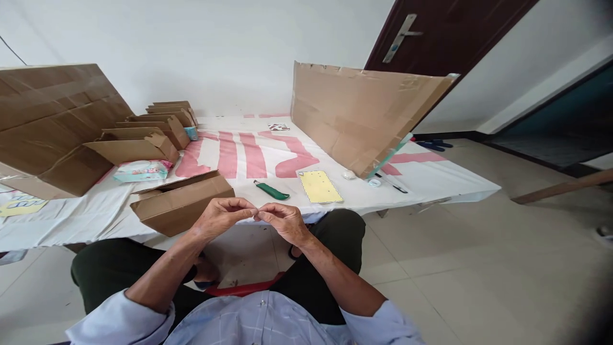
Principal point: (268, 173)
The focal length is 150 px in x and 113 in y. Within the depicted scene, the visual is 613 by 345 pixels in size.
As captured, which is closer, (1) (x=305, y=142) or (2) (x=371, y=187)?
(2) (x=371, y=187)

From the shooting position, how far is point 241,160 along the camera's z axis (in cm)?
71.8

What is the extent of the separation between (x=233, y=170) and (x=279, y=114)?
84.0 cm

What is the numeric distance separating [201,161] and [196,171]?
9.5cm

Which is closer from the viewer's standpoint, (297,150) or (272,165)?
(272,165)

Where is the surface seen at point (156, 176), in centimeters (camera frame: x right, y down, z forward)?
(-43.7, 1.7, 59.0)

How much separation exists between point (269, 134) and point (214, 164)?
0.423m

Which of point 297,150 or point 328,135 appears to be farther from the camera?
point 297,150

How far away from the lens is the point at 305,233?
290 millimetres

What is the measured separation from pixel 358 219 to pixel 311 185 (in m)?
0.206

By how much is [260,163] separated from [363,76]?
1.698 feet

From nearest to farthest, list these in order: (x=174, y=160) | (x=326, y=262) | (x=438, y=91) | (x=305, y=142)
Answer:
(x=326, y=262) → (x=438, y=91) → (x=174, y=160) → (x=305, y=142)

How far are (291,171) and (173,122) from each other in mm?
613

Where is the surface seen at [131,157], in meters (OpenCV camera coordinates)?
(-0.540, -0.084, 0.598)

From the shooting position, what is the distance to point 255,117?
1202 millimetres

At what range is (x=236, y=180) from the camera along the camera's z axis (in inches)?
23.72

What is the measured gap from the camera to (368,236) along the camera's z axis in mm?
890

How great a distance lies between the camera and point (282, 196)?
52.4cm

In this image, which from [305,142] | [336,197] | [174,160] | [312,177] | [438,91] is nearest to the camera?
[438,91]

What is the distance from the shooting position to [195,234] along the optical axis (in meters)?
0.242

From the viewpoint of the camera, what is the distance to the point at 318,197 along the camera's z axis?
1.732ft

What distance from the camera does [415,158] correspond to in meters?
0.718

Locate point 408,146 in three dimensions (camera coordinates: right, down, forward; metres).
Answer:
(0.739, -0.187, 0.796)
